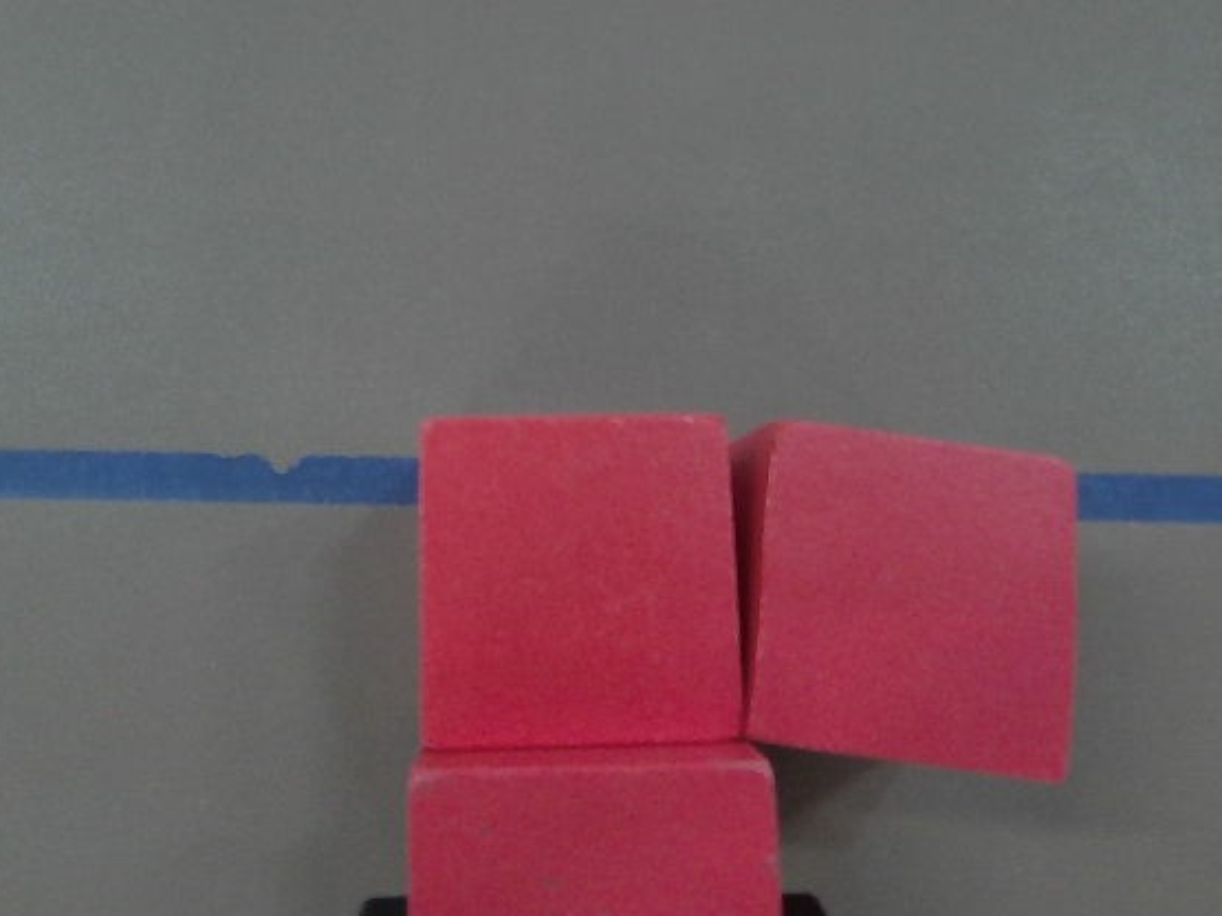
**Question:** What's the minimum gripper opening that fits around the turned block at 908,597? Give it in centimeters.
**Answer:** 5.4 centimeters.

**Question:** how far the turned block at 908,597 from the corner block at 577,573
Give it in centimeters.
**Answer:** 5.3 centimeters.

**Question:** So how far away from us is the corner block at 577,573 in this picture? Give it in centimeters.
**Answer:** 16.1 centimeters.

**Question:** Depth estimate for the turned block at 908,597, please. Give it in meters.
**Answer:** 0.162 meters.

